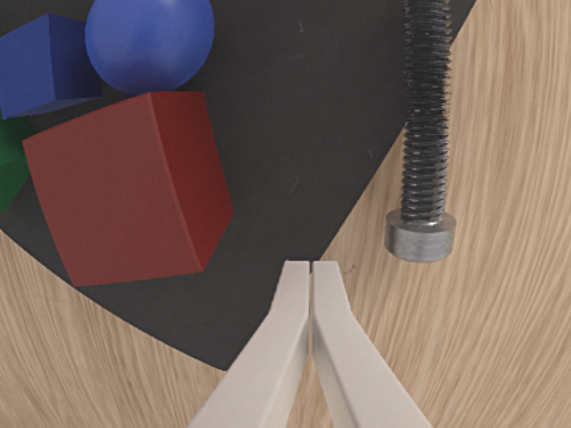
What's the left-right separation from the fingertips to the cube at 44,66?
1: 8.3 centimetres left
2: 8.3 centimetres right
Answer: 1
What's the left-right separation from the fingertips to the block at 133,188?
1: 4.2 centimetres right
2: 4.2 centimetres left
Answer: 2
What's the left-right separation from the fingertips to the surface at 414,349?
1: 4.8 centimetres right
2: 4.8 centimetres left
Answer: 1
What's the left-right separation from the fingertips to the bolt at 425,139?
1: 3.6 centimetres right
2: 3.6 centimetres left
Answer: 1
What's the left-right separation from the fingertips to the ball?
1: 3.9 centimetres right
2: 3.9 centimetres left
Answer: 2
